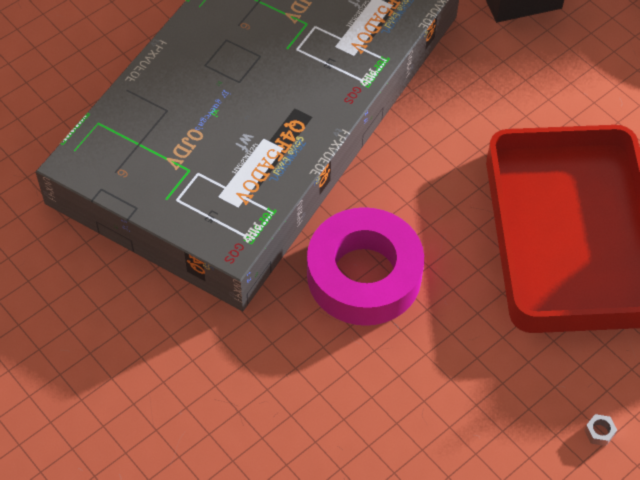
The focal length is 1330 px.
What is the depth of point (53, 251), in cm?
70.3
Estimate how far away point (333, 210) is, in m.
0.719
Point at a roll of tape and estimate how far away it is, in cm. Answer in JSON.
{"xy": [369, 236], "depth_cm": 69.5}
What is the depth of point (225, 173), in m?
0.692
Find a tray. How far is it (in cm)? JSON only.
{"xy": [568, 226], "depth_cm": 71.2}
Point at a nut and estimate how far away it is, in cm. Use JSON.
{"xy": [595, 436], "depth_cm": 64.4}
